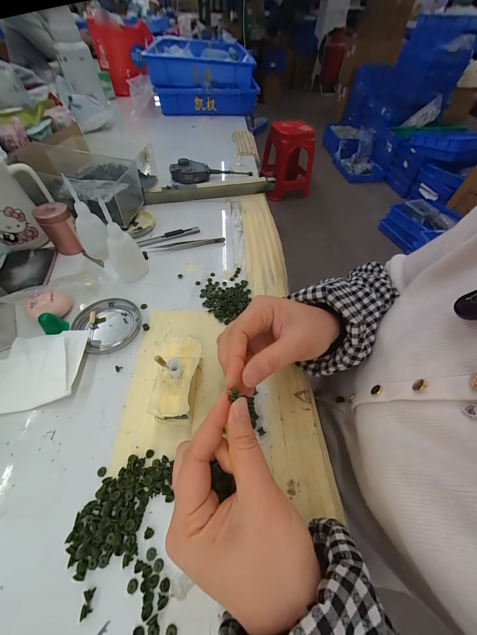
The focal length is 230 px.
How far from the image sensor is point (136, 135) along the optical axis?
81.7cm

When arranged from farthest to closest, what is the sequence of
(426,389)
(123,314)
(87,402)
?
(123,314), (87,402), (426,389)

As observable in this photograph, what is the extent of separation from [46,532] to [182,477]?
145 mm

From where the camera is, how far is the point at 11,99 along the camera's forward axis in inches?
19.03

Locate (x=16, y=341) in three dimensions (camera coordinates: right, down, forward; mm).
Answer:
(-257, 28, 266)

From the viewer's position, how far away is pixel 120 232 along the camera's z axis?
29.4 cm

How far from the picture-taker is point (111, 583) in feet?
0.532

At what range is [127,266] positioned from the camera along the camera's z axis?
0.322 meters

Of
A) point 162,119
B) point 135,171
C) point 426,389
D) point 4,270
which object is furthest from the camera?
point 162,119

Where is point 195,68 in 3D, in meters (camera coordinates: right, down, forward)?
(-0.141, -0.807, 0.741)

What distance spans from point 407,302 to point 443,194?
7.145ft

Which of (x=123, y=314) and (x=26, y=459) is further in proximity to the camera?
(x=123, y=314)

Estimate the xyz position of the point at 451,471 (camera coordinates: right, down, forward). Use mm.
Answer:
(128, 93, 138)

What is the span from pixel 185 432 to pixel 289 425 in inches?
4.03

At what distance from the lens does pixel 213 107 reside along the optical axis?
825 mm

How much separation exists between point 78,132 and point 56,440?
2.084ft

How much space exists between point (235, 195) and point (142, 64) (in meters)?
0.925

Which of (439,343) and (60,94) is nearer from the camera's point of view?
(439,343)

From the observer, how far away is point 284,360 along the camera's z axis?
0.178 meters

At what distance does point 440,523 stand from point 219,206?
0.520 meters

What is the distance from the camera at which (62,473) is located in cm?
20.0

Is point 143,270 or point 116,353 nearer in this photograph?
point 116,353

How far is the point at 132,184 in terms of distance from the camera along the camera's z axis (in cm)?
44.5
